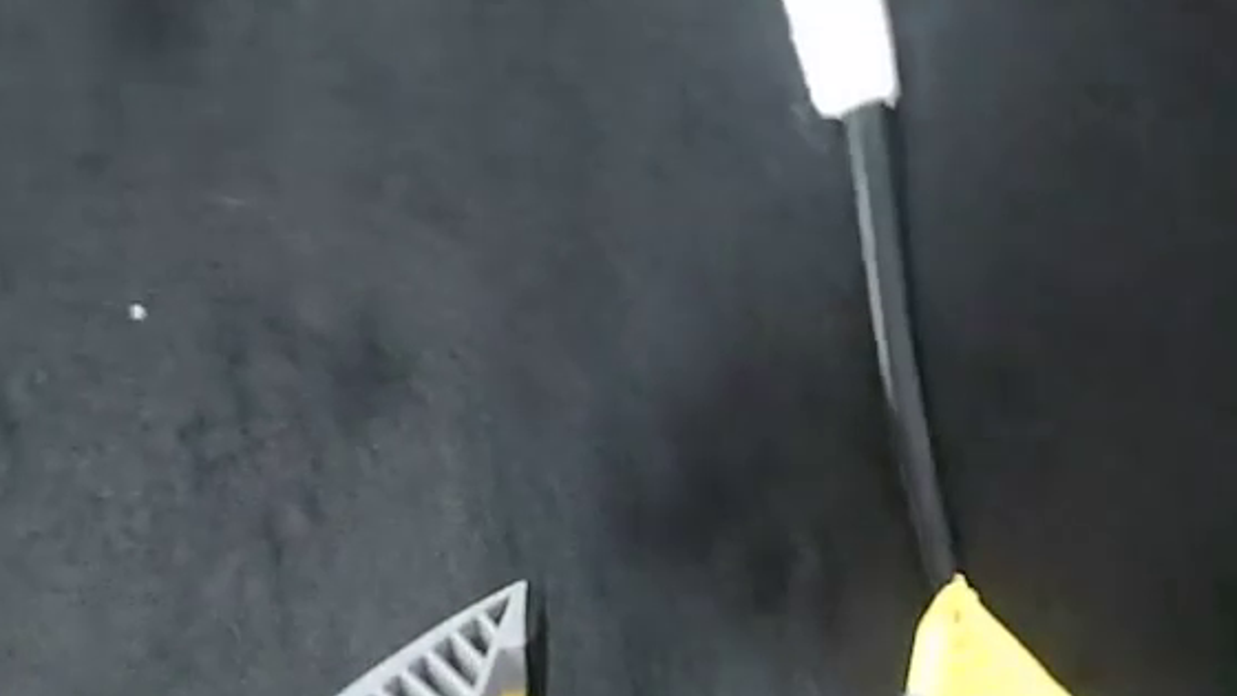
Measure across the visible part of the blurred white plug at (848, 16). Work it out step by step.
Physical size ≈ 1.1 cm
Endpoints: (790, 32), (886, 7)
Apparent size = √((886 − 790)² + (32 − 7)²) = 99 px
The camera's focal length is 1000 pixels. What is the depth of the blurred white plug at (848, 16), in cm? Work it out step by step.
Distance from the camera = focal length × physical size ÷ apparent size = 1000 × 1.1 ÷ 99 = 11.1 cm
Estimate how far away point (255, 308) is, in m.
0.143
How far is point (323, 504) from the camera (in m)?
0.146
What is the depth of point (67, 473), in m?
0.153
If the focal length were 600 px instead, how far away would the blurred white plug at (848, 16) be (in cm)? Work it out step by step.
Distance from the camera = focal length × physical size ÷ apparent size = 600 × 1.1 ÷ 99 = 6.7 cm
